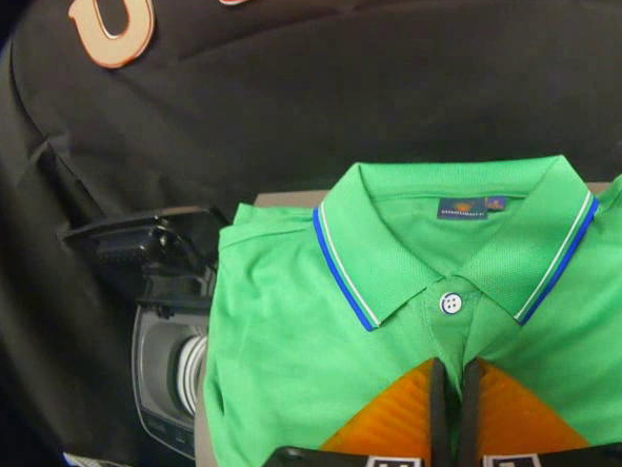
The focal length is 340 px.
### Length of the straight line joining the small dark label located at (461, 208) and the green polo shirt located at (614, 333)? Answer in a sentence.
Measured in 3D, the distance from the small dark label located at (461, 208) to the green polo shirt located at (614, 333) is 10.5 centimetres.

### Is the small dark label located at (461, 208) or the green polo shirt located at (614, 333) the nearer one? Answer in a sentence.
Depth-wise, of the small dark label located at (461, 208) and the green polo shirt located at (614, 333), the nearer is the green polo shirt.

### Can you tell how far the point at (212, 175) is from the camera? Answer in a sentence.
From the viewpoint of this photo, the point at (212, 175) is 81.4 centimetres away.

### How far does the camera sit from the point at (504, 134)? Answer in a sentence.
The point at (504, 134) sits 52.6 centimetres from the camera.

